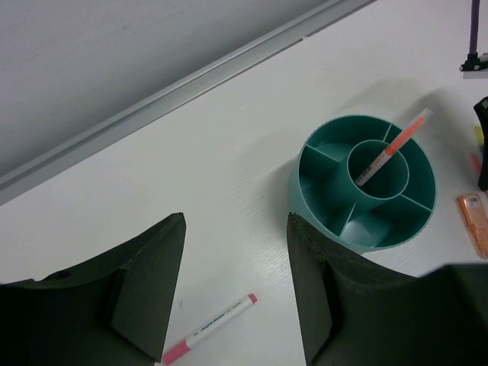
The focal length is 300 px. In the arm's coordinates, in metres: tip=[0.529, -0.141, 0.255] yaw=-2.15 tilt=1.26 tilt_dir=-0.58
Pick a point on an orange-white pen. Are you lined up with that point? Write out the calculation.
Orange-white pen: pixel (389, 149)
Spot straight below the gripper: (239, 270)
Offset right in the image ≈ 0.148 m
Offset up in the image ≈ 0.100 m
Image right, in the arm's axes = (cos(yaw), sin(yaw)) = (cos(-2.15), sin(-2.15)) = (-0.547, -0.837)
Image up, in the arm's axes = (-sin(yaw), cos(yaw)) = (0.837, -0.547)
Move = offset right * image right + offset up * image up = 0.148 * (-0.547, -0.837) + 0.100 * (0.837, -0.547) = (0.003, -0.179) m
Goal = tip + move = (0.529, -0.141) + (0.003, -0.179) = (0.532, -0.320) m
Distance to move = sqrt(0.003^2 + (-0.179)^2) = 0.179 m
Lined up (within 0.02 m)? 0.179 >= 0.02, so no
